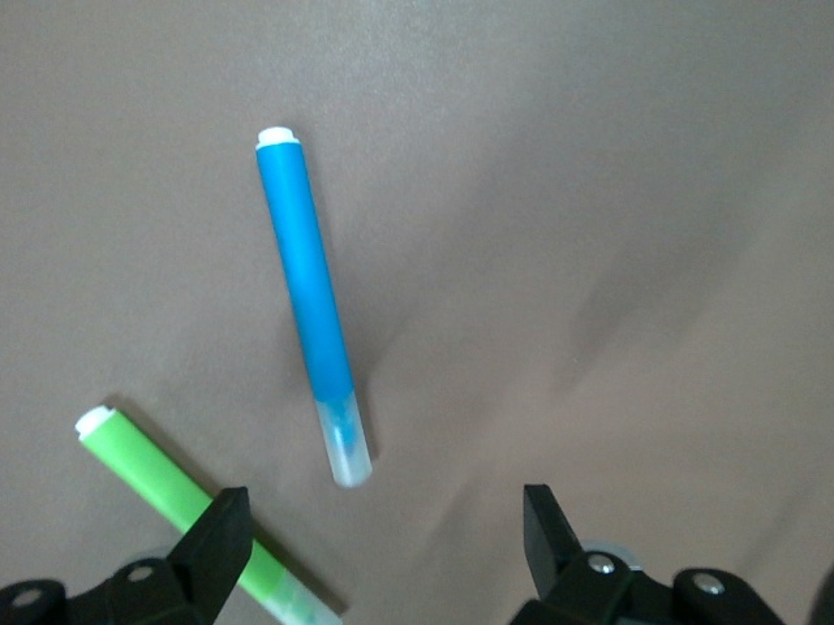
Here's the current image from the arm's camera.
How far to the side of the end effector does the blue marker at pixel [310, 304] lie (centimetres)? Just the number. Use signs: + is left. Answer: +2.7
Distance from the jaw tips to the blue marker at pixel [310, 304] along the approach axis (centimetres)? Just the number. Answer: 1.8
